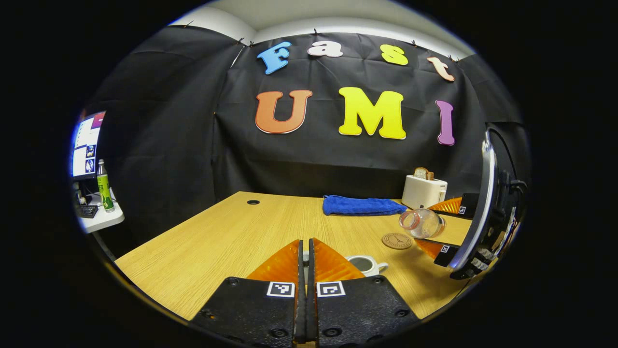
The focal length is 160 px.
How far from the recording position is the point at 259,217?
1.517ft

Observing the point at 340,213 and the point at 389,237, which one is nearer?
the point at 389,237

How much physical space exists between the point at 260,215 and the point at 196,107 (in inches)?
29.10

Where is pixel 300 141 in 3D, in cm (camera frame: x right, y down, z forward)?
(-3.5, -19.5, 71.4)

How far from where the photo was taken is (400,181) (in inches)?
26.27

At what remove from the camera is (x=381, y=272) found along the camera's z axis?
21.3 centimetres

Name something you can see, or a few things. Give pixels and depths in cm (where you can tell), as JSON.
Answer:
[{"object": "white teapot", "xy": [366, 265], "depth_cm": 18.8}, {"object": "water bottle", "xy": [421, 223]}, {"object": "round coaster", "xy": [397, 240], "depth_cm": 32.2}, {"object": "wooden table", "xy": [217, 241], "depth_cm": 28.2}]

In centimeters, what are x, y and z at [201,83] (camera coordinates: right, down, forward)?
(-61.2, -61.5, 56.2)

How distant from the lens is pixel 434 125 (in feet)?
1.895

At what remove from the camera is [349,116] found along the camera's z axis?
672 mm

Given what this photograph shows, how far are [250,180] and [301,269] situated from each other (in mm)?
756

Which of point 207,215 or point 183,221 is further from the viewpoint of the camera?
point 183,221

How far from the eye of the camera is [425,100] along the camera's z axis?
575 millimetres

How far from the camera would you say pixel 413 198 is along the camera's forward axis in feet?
1.814

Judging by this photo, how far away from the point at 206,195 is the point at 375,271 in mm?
871

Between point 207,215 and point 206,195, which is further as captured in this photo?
point 206,195

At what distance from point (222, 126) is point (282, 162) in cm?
44.7

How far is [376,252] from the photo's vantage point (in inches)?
11.41
